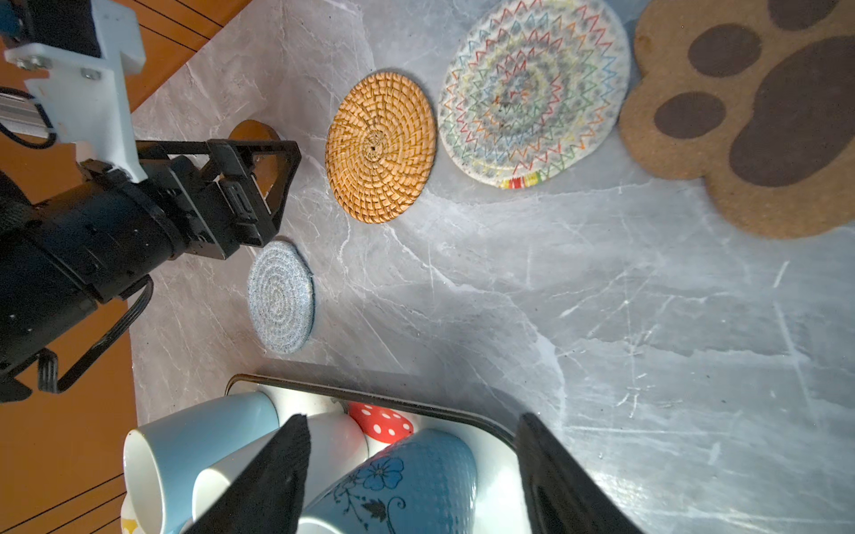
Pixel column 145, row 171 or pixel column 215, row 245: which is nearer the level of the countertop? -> pixel column 215, row 245
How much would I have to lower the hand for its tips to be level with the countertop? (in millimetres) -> 115
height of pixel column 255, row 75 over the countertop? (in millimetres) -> 0
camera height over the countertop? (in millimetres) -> 193
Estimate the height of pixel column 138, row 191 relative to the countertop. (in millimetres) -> 125
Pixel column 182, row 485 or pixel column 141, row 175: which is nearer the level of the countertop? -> pixel column 182, row 485
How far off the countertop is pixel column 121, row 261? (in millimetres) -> 135
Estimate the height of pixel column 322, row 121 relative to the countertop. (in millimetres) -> 0
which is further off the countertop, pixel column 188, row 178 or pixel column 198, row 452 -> pixel column 188, row 178
